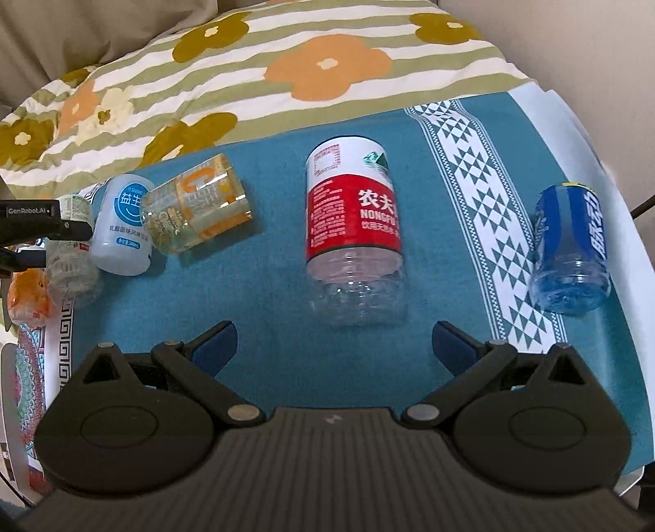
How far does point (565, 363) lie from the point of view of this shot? 6.8 centimeters
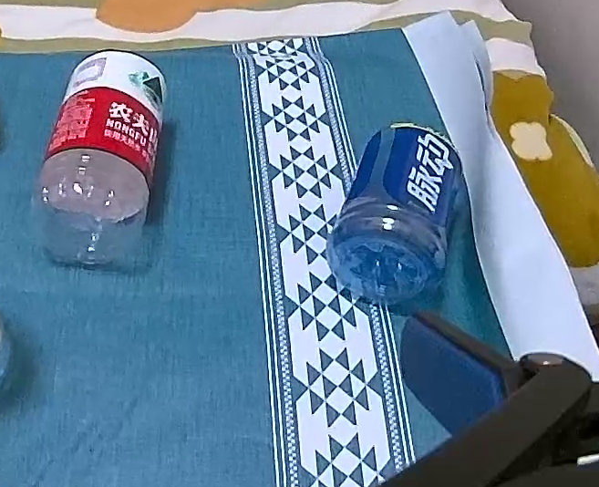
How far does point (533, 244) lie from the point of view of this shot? 35.3 centimeters
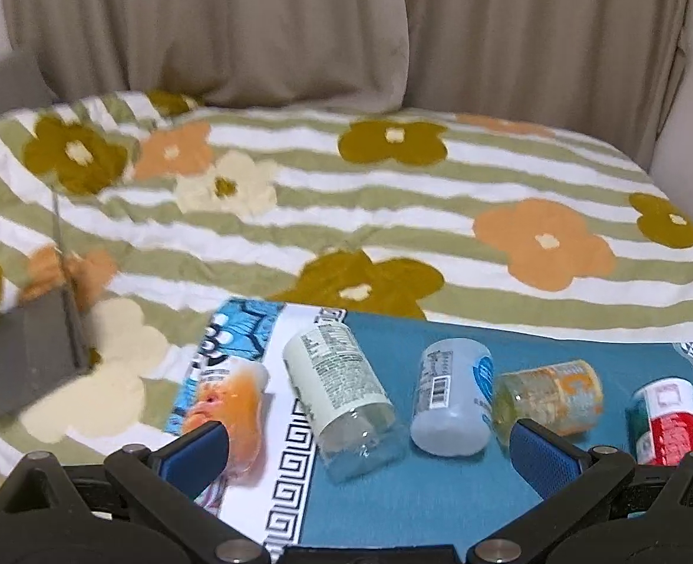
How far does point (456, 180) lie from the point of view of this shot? 92.7 centimeters
